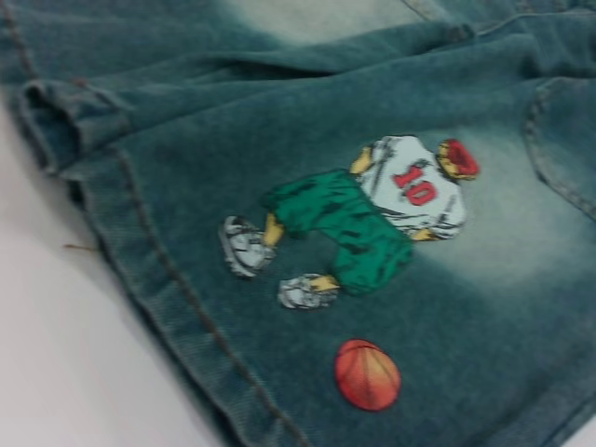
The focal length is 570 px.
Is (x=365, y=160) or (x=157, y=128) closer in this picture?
(x=157, y=128)

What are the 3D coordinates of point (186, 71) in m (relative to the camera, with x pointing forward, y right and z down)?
(0.242, -0.045, -0.066)

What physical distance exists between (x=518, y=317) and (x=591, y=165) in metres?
0.148

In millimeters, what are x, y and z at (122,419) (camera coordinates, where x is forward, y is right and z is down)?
(172, -51, 58)

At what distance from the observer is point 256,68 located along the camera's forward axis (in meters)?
0.260

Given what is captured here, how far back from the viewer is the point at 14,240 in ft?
0.605

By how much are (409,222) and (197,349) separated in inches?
4.71

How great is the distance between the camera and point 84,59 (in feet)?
0.751

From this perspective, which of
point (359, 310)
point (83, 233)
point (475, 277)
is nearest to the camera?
point (83, 233)

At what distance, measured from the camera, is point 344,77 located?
25.5 cm

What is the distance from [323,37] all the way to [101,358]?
0.667 ft

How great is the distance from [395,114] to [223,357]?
15.1cm

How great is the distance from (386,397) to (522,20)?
0.281 m

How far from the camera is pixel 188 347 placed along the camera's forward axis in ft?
0.615

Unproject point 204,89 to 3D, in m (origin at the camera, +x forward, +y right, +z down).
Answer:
(0.223, -0.034, -0.054)

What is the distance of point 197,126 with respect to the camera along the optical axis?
0.689 ft

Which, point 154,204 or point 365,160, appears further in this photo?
point 365,160

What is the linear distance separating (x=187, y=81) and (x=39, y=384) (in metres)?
0.132

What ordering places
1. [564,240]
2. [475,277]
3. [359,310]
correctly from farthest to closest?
[564,240], [475,277], [359,310]

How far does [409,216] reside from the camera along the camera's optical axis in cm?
26.3

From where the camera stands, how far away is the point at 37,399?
0.542ft

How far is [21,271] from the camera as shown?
0.181 m

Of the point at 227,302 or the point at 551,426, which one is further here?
the point at 551,426
